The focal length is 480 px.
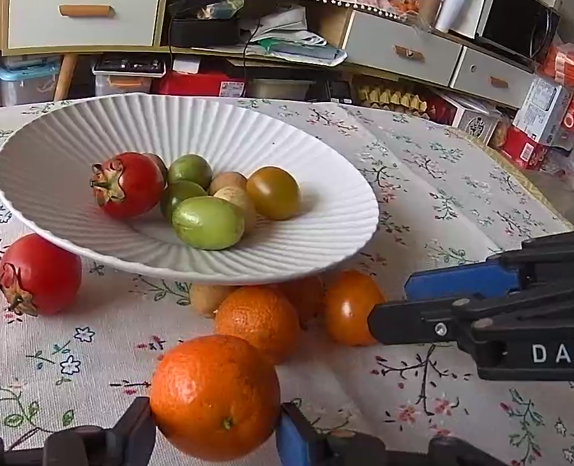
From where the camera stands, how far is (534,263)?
0.200 metres

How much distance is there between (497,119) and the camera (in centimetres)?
174.4

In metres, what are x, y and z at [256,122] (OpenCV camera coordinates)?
(-0.020, -0.081, 0.339)

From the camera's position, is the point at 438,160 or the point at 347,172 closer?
the point at 347,172

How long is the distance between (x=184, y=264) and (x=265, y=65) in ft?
3.835

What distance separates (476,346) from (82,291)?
176 mm

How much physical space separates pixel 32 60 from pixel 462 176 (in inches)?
41.77

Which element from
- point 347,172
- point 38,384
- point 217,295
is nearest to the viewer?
point 38,384

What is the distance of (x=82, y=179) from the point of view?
0.834ft

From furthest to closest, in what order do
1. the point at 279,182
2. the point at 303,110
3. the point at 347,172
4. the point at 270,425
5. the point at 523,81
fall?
the point at 523,81 > the point at 303,110 > the point at 347,172 > the point at 279,182 > the point at 270,425

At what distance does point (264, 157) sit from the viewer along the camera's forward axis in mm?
321

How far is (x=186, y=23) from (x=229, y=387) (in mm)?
1138

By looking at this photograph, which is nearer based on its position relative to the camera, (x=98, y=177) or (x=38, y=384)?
(x=38, y=384)

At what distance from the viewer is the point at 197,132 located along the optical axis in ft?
1.067

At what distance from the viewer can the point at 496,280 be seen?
202 millimetres

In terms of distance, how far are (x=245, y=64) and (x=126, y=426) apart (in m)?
1.228

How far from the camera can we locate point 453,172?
1.554 ft

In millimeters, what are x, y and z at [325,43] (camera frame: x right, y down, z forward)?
(125, -546, 1292)

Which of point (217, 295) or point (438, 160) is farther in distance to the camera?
point (438, 160)

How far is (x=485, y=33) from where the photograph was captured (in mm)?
1457

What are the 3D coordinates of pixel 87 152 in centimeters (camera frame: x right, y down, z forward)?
(-12.0, -5.2, 27.2)

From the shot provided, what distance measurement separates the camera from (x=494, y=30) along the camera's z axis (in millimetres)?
1464

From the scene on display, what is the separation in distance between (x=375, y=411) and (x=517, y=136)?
1934 millimetres
